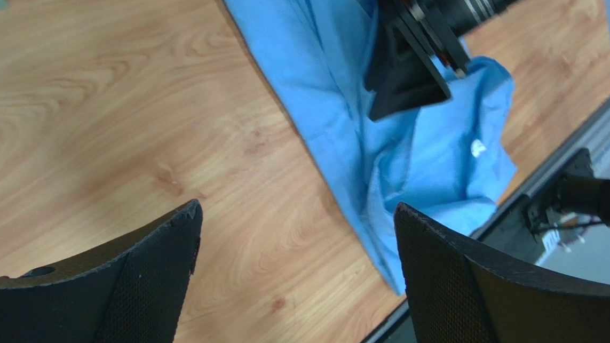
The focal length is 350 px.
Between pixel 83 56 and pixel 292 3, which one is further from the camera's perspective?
pixel 292 3

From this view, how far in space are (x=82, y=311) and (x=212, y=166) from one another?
0.25 meters

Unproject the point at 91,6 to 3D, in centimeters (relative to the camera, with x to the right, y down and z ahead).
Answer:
(-16.4, -12.7, 25.8)

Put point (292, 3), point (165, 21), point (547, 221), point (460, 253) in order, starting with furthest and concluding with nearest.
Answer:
1. point (547, 221)
2. point (292, 3)
3. point (165, 21)
4. point (460, 253)

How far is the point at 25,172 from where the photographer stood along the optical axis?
25.0 centimetres

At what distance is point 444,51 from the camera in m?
0.28

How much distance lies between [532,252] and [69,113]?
0.66m

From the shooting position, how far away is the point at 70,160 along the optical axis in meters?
0.26

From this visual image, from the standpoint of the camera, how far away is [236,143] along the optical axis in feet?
1.06

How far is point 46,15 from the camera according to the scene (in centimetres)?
24.6

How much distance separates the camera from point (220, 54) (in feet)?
1.01

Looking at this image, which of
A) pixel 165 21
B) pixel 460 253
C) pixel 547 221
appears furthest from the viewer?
pixel 547 221

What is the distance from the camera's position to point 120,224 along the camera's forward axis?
0.929ft

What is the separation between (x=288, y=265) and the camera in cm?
36.3

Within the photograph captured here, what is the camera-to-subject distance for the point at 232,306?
1.106ft

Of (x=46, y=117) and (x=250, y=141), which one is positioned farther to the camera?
(x=250, y=141)

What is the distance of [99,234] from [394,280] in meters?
0.32

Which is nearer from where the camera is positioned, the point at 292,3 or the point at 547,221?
the point at 292,3

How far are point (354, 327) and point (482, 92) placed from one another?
0.31m

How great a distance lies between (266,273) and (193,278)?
0.07 metres

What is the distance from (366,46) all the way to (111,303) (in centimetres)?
34.8

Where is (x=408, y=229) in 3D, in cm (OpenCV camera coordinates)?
(3.8, 2.1, 13.0)

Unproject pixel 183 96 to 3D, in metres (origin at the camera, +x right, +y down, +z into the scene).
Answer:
(-0.105, -0.065, 0.297)
